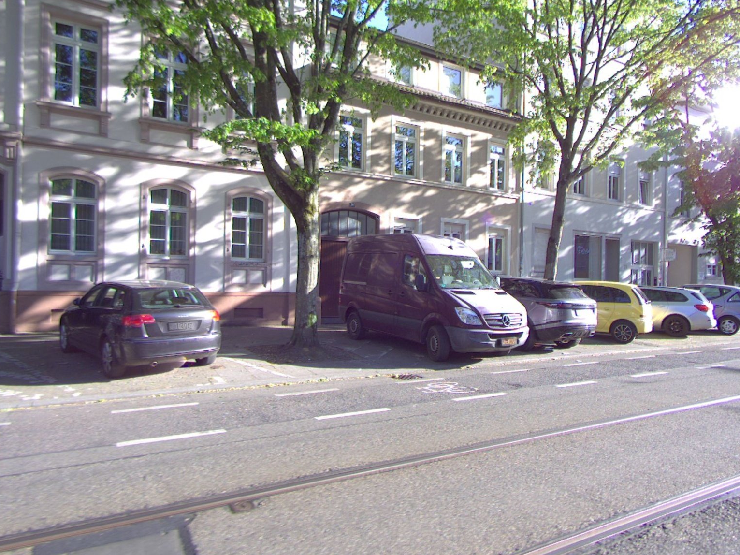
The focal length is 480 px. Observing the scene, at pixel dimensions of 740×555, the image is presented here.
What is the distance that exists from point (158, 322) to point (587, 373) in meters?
7.00

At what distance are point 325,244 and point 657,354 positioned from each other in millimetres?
9444

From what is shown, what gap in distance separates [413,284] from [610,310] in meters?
6.85

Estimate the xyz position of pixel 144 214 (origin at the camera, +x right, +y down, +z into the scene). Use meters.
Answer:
(-6.01, -1.60, 12.55)

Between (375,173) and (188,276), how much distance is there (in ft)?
22.3

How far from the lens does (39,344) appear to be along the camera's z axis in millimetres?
9611

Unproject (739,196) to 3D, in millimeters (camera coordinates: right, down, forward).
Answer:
(12204, -2584, 15970)

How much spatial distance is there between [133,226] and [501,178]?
1352 centimetres

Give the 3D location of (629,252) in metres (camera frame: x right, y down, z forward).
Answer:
(12.57, -1.18, 23.36)

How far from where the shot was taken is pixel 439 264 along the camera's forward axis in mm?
11453

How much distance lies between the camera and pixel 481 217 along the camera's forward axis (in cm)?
1840

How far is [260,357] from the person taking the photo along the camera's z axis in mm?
8805

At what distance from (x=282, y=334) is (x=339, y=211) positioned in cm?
536

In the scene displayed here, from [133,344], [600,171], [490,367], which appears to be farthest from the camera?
[600,171]

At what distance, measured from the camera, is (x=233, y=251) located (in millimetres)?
14322

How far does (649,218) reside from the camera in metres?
23.9

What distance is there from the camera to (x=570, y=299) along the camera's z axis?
1059 cm

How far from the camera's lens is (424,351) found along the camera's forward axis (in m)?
10.2

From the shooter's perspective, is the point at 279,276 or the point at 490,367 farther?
the point at 279,276

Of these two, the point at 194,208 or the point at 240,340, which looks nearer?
the point at 240,340

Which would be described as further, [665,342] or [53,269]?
[665,342]

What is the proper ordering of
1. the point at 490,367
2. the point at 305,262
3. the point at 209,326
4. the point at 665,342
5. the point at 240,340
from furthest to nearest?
1. the point at 665,342
2. the point at 240,340
3. the point at 305,262
4. the point at 490,367
5. the point at 209,326

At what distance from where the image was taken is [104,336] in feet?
24.0
